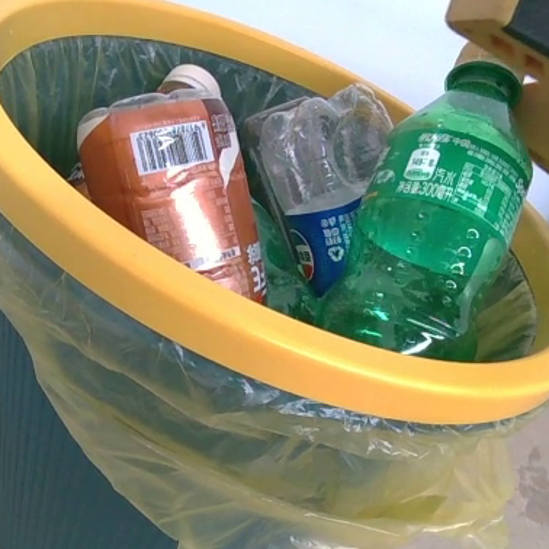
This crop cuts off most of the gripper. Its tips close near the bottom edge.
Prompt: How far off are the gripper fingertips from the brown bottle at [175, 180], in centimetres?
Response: Around 13.1 cm.

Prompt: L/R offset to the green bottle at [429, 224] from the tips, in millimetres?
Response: Right 59 mm.

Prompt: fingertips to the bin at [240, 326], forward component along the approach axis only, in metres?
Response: Around 0.052 m.

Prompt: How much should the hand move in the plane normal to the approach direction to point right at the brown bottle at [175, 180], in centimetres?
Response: Left 3.1 cm; up 3.1 cm.

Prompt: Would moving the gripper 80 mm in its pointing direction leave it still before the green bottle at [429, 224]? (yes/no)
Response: Yes.

